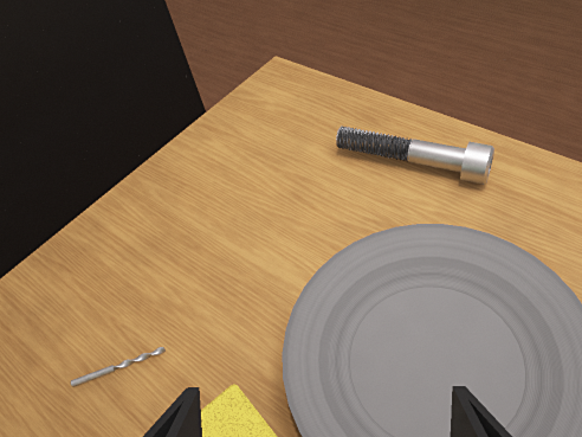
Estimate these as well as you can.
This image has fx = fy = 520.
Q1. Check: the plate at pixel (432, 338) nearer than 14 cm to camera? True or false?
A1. false

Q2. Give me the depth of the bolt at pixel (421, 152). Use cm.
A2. 40.9

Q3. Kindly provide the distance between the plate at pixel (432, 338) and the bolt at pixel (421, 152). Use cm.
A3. 15.2

